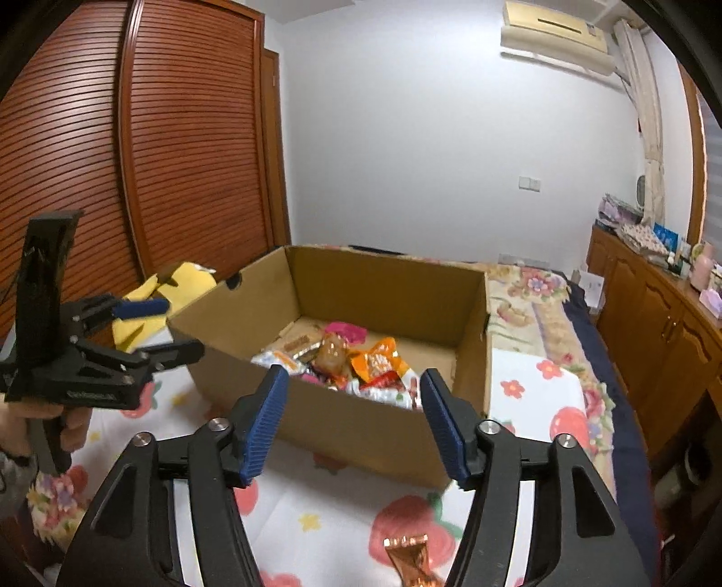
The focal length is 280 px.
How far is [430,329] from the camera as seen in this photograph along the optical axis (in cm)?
38.9

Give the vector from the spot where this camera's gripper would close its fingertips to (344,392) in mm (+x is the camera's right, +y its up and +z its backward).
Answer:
(-7, -23, -41)

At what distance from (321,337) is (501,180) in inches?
74.78

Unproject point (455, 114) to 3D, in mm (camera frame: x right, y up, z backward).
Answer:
(711, 1295, -1540)

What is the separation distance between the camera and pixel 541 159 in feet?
4.760

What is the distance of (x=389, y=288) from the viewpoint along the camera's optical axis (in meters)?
0.388

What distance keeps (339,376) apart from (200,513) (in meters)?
0.281

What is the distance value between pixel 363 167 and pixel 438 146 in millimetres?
604

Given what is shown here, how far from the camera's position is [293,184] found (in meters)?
2.258

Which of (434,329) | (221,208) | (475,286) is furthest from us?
(221,208)

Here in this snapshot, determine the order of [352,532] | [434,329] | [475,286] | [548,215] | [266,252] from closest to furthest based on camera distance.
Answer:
[352,532] → [475,286] → [434,329] → [266,252] → [548,215]

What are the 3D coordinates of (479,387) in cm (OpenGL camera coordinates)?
(9.2, -6.5, -18.3)

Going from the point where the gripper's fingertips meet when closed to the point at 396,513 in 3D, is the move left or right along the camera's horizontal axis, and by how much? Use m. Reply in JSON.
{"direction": "right", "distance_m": 0.037}

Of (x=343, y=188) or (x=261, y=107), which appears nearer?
(x=261, y=107)

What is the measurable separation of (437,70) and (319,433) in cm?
219.1

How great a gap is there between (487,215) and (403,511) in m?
2.051

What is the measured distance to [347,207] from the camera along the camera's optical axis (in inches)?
86.26

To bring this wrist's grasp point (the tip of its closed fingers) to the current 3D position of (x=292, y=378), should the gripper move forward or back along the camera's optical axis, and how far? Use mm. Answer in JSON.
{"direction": "forward", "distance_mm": 54}

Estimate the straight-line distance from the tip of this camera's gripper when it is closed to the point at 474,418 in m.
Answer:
0.062

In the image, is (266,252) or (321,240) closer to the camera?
(266,252)

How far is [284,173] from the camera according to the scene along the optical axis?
222.6 centimetres

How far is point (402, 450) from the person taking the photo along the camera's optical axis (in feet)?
0.605

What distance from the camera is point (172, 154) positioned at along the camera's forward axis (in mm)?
718

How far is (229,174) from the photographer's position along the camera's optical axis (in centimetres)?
101.5

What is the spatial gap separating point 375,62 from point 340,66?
28.1 cm

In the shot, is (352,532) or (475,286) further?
(475,286)

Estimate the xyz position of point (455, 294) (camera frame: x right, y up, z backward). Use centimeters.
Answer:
(13.5, 0.7, -35.2)
